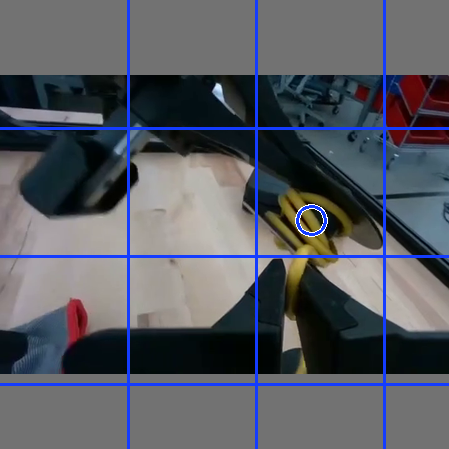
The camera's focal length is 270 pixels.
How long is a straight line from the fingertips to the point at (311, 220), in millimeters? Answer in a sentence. The point at (311, 220) is 30 millimetres away.
